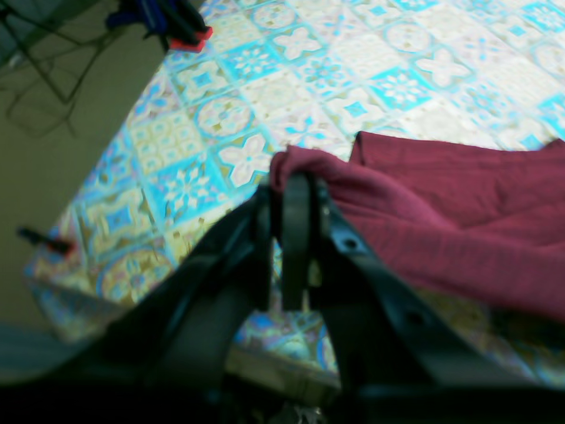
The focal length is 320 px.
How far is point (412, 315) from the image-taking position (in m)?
0.063

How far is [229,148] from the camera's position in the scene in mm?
444

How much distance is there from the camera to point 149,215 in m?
0.391

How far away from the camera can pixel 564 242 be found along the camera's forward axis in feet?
1.109

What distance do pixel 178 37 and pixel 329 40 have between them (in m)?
0.261

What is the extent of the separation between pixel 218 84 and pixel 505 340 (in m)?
0.495

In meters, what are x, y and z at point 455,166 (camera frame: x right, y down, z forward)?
(0.226, -0.059, 0.411)

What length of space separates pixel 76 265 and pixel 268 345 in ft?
0.770

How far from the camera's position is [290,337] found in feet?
1.053

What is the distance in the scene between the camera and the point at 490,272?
0.247m

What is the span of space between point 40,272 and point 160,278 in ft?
0.461

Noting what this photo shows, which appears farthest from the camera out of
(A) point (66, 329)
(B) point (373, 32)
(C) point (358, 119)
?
(B) point (373, 32)

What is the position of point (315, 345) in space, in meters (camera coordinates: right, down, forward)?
(0.033, 0.133, 0.315)

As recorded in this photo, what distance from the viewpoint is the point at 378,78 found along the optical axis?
50.8 cm

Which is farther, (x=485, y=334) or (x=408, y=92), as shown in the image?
(x=408, y=92)

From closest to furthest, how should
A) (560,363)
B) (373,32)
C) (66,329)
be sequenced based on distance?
(560,363) → (66,329) → (373,32)

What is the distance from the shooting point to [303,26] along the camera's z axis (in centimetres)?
57.9

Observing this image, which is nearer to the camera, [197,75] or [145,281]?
[145,281]

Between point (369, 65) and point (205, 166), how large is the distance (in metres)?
0.322

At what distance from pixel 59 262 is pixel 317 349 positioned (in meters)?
0.303

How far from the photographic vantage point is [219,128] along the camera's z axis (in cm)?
46.2

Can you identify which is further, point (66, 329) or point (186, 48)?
point (186, 48)

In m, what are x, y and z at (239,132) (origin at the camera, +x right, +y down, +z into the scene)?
(-0.060, -0.113, 0.458)
